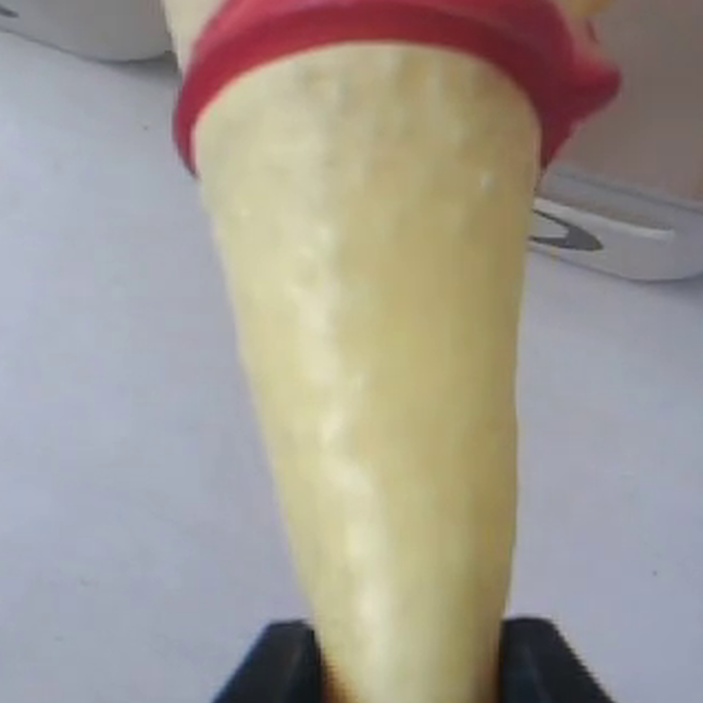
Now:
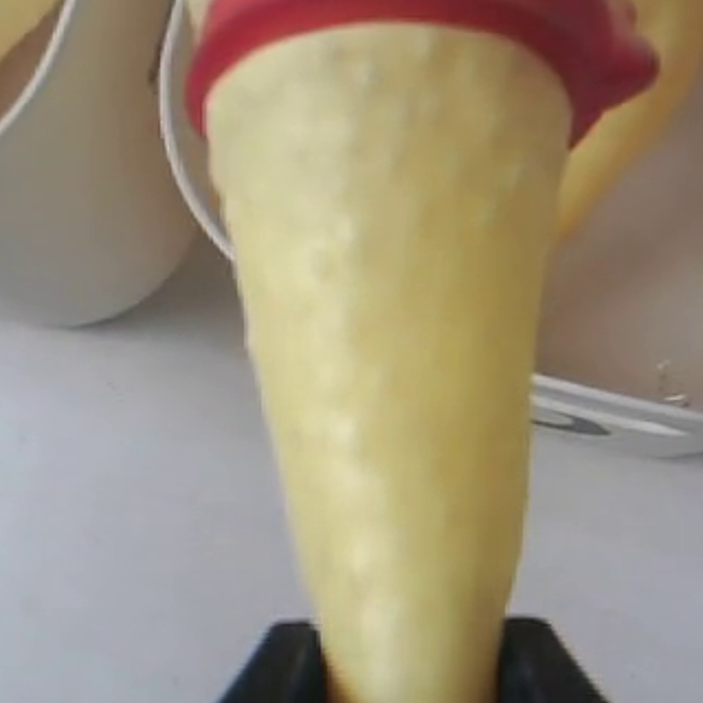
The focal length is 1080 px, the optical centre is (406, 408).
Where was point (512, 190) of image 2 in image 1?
moved
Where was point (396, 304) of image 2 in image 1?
moved
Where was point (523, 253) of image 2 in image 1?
moved
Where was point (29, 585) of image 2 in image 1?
[47, 318]
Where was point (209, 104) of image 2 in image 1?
moved
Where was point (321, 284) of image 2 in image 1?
moved
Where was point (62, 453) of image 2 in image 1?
[90, 191]
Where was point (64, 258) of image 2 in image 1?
out of view
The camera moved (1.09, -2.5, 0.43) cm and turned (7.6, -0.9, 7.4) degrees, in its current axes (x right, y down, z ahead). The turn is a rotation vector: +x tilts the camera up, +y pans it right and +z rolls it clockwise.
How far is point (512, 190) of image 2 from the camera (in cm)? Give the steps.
Match in image 1: it moved, so can't triangulate
Depth ≈ 10.4 cm
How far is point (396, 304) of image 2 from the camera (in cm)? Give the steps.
Match in image 1: it moved, so can't triangulate
Depth ≈ 10.0 cm
